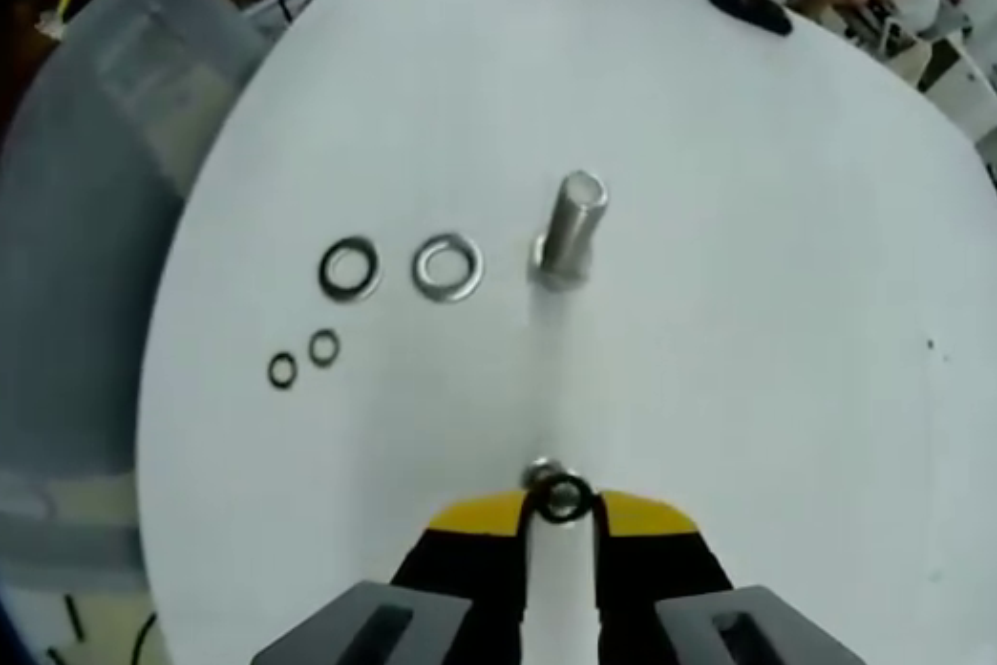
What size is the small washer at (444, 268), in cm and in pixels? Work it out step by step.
Real size ≈ 3.5 cm
Edges: (413, 268), (482, 268)
Size in pixels = 482 − 413 = 69 px
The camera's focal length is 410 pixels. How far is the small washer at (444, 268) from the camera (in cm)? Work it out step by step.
Distance from the camera = focal length × real size / size in pixels = 410 × 3.5 / 69 = 20.8 cm
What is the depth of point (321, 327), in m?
0.179
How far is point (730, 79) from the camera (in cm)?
27.7
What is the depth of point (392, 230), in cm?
19.8
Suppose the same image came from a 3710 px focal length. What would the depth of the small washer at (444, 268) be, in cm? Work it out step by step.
Distance from the camera = focal length × real size / size in pixels = 3710 × 3.5 / 69 = 188.2 cm
